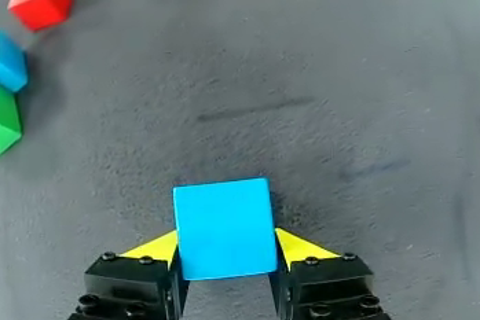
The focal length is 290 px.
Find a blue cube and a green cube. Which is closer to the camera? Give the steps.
Blue cube: at (223, 219), depth ≈ 8.6 cm
Green cube: at (0, 129), depth ≈ 11.6 cm
Depths: 8.6 < 11.6
Closer: blue cube
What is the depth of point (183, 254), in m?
0.08
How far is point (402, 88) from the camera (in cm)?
12.8
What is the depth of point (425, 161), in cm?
11.7
